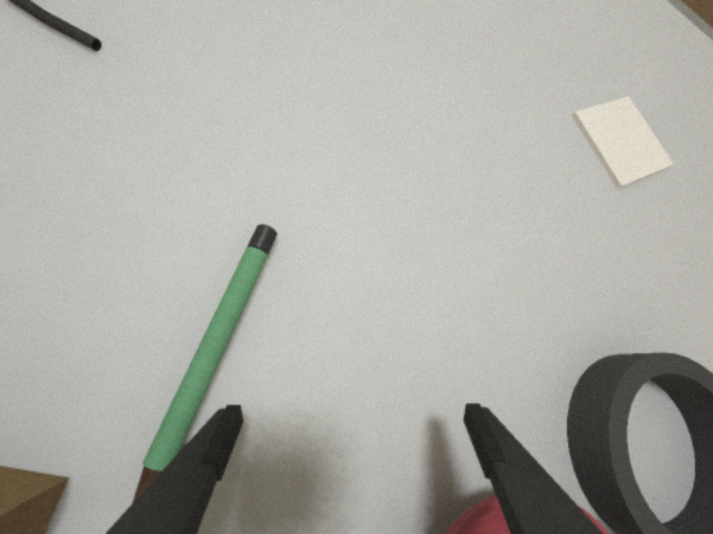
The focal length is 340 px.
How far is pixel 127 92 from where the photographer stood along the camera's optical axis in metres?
0.17

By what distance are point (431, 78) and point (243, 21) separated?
0.403 ft

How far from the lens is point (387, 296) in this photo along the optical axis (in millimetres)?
176

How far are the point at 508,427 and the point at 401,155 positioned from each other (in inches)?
6.35

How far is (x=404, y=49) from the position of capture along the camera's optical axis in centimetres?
22.9

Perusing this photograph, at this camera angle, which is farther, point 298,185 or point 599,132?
point 599,132

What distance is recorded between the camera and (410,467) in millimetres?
155

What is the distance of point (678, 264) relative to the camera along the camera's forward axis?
23.4 cm

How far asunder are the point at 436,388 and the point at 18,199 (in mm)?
210

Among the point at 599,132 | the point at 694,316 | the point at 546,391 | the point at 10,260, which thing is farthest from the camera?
the point at 599,132

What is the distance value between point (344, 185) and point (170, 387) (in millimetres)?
129

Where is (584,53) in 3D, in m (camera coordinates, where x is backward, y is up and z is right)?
(-0.276, 0.175, 0.187)

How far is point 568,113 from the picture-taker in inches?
9.87

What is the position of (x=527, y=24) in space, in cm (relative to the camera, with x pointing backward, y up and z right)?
(-26.9, 19.4, 13.6)

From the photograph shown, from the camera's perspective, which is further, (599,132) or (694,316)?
(599,132)

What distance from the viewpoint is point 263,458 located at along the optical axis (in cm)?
14.2

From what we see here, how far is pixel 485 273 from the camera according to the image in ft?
0.64
